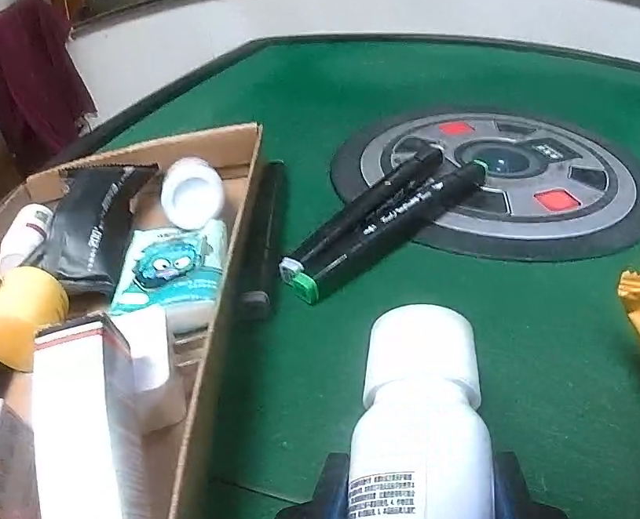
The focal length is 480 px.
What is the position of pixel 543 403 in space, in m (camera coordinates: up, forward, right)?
(-0.051, 0.156, 0.081)

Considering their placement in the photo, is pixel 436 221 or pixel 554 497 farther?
pixel 436 221

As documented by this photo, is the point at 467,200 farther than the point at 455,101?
No

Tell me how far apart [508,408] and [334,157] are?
22.9cm

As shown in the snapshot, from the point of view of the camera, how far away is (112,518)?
0.347 feet

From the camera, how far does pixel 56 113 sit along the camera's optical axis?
0.96m

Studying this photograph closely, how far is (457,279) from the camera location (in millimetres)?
219

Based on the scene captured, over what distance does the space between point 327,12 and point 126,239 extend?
4.135 feet

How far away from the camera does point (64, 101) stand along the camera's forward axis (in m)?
0.97

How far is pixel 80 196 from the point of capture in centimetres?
25.7

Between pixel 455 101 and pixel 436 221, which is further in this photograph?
pixel 455 101

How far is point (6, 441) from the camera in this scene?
138 mm

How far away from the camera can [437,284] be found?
0.22 meters

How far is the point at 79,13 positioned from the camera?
5.077ft

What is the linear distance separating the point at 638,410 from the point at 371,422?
4.57 inches

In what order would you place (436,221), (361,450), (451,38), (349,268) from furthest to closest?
(451,38)
(436,221)
(349,268)
(361,450)

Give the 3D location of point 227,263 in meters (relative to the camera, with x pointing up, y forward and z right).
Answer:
(-0.001, 0.191, -0.037)

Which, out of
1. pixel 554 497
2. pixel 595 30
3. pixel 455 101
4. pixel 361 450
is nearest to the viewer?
pixel 361 450

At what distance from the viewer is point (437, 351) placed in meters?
0.11

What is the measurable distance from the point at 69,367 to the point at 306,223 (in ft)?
0.54

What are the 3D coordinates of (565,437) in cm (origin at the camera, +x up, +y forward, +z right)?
(-6.0, 14.2, 8.4)

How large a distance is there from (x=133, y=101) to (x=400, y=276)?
1742 millimetres

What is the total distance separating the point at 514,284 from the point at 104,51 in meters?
1.84
